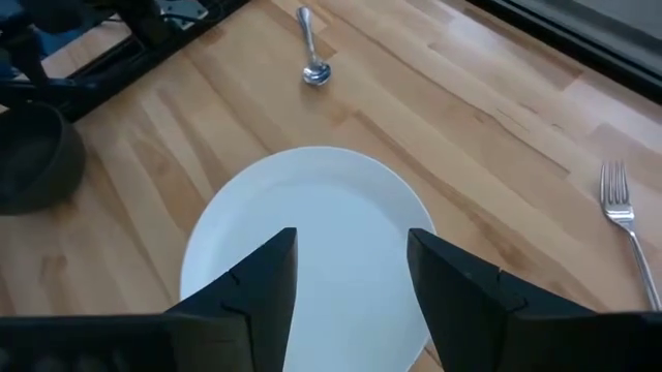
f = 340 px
Query: Would the hand remain short of the silver fork following a 140 millimeters forward move along its axis? Return a boolean.
Result: true
Query: how far to the white plate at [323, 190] from the fingertips
Result: 283 millimeters
Query: If the gripper were to line up with the silver fork, would it shift left or right?
Result: right
